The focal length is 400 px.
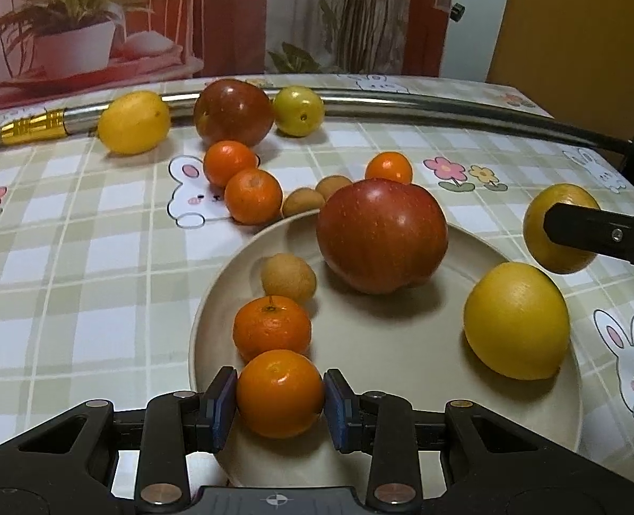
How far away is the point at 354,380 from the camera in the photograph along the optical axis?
181 millimetres

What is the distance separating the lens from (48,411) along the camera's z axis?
0.147 metres

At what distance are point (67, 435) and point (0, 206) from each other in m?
0.274

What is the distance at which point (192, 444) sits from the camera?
94 millimetres

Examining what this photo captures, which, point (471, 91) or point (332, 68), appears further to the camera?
point (332, 68)

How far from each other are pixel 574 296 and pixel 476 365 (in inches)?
4.96

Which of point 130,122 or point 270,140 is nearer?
point 130,122

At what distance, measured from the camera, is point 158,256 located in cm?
22.7

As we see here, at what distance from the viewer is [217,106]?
28.4 centimetres

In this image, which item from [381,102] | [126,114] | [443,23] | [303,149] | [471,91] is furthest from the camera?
[443,23]

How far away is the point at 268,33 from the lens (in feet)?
2.047

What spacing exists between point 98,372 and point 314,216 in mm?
146

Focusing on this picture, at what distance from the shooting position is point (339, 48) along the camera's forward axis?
685mm

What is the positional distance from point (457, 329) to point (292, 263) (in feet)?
0.325

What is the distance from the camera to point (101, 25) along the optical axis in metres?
0.495

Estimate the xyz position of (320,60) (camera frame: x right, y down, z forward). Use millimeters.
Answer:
(13, -378, 695)

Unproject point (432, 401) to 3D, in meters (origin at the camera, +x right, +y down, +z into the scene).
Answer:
(0.057, 0.068, 0.177)

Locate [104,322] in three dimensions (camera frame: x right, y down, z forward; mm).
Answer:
(-114, 34, 189)

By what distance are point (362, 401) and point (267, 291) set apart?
9.3 cm

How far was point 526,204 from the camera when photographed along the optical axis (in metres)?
0.326

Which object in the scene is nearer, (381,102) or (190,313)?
(190,313)

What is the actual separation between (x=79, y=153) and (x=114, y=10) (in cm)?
37.4

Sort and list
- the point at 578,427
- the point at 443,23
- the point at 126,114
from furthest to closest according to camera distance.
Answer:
the point at 443,23, the point at 126,114, the point at 578,427
